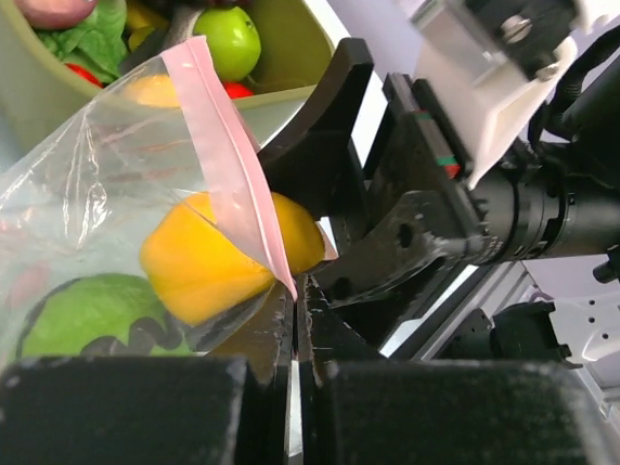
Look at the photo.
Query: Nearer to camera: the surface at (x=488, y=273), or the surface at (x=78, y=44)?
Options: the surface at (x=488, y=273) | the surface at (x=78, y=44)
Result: the surface at (x=78, y=44)
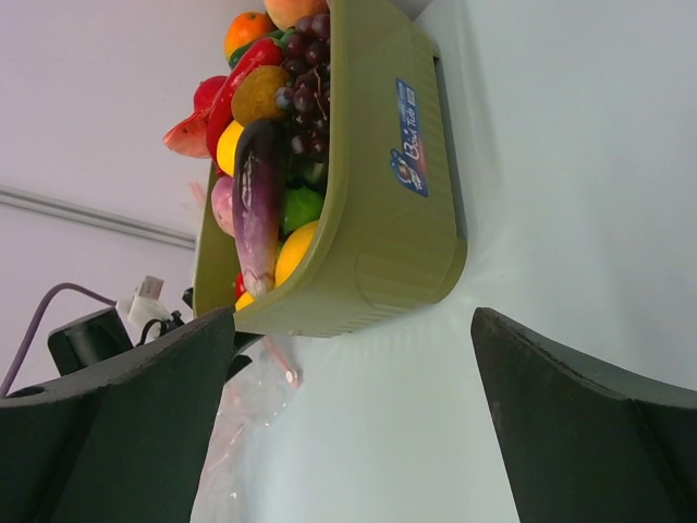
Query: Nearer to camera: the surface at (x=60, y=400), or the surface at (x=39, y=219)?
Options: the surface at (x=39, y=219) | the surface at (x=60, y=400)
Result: the surface at (x=60, y=400)
